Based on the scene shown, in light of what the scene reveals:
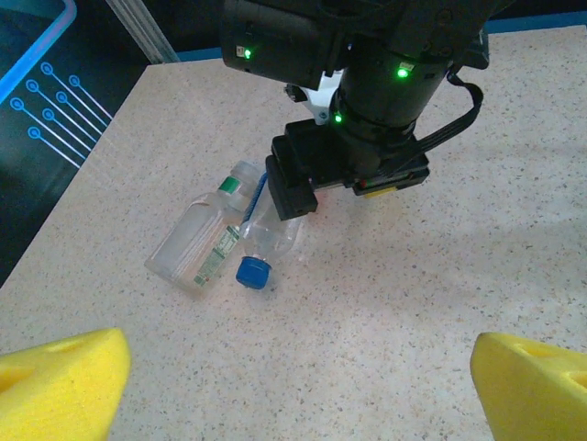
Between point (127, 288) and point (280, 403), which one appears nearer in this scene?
point (280, 403)

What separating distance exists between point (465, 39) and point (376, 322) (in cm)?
24.2

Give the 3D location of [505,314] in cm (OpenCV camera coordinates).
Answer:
(17.7, 7.9, 29.5)

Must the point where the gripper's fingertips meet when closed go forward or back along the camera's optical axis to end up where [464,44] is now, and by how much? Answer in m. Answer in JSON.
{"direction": "forward", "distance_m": 0.065}

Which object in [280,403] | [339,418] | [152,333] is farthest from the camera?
[152,333]

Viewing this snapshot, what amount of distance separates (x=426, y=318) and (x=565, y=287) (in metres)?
0.12

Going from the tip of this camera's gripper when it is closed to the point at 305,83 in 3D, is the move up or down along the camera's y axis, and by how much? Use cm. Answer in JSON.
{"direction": "up", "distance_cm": 11.3}

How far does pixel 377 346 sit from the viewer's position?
1.034 ft

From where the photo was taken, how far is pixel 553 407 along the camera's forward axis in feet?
0.21

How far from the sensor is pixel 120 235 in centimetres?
48.5

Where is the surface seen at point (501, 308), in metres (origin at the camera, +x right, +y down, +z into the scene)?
(0.176, 0.074, 0.299)

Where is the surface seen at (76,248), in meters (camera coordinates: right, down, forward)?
(-0.305, 0.040, 0.498)

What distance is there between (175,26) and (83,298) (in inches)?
19.82

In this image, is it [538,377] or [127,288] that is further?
[127,288]

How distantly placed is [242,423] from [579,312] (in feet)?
0.97

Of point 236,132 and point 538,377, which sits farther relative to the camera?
point 236,132

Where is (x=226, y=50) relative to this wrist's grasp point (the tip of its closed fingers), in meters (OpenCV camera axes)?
(-0.038, -0.128, 0.102)

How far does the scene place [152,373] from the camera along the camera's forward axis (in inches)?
14.48

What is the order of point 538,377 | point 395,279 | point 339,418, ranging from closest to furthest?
point 538,377, point 339,418, point 395,279

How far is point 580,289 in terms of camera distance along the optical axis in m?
0.29

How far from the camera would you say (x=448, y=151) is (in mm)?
393

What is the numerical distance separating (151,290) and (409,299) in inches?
11.45

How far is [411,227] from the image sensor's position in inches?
14.25

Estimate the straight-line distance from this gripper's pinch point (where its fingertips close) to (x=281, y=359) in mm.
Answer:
261

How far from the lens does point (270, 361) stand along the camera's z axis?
33.8cm

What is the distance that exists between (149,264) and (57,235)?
239 millimetres

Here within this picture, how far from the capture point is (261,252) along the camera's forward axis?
38.0 cm
